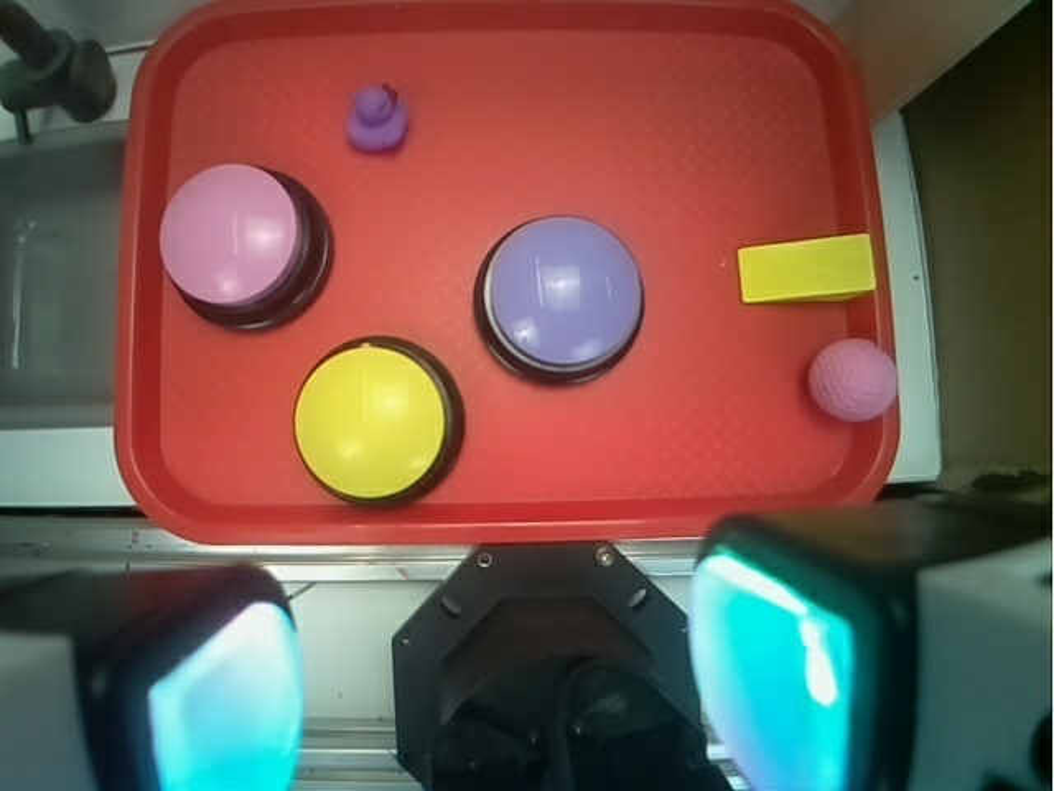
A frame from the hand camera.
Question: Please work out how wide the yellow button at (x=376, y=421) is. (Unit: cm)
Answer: 7.1 cm.

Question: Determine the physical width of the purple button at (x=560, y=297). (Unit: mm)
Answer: 79 mm.

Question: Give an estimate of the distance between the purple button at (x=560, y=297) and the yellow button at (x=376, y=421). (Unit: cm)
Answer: 10.5 cm.

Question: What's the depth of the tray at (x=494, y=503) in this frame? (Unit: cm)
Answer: 28.5 cm.

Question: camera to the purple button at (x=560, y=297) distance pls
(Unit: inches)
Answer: 10.3 in.

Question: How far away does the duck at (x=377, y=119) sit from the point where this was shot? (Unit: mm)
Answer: 276 mm.

